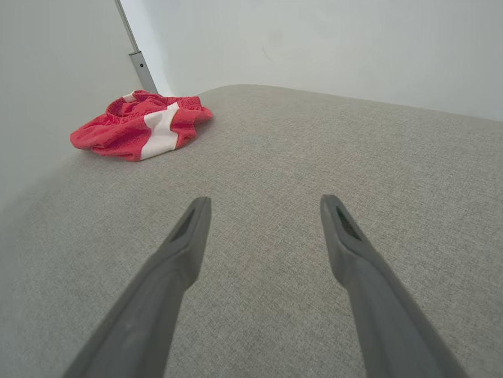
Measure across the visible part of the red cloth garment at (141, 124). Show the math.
Physical size: about 17.3 cm
Edges: (74, 146), (201, 105)
Size in the image = sqrt((201 - 74)^2 + (146 - 105)^2) = 133 px
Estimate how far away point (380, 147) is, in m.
0.258
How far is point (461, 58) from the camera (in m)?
0.416
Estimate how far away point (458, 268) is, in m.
0.153
